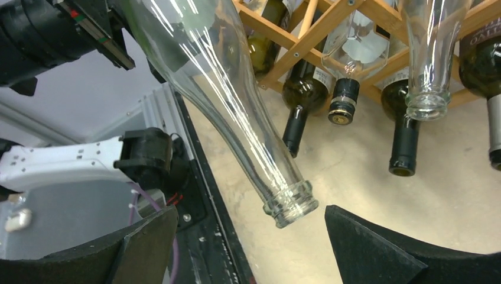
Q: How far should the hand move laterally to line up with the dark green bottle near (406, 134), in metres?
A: 0.195 m to the right
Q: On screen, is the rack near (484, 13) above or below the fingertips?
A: Above
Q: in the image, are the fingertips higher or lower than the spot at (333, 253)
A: Higher
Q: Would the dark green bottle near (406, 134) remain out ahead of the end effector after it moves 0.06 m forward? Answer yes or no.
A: Yes
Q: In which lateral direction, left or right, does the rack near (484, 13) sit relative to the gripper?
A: Right
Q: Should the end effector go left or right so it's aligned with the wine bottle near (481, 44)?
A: Right
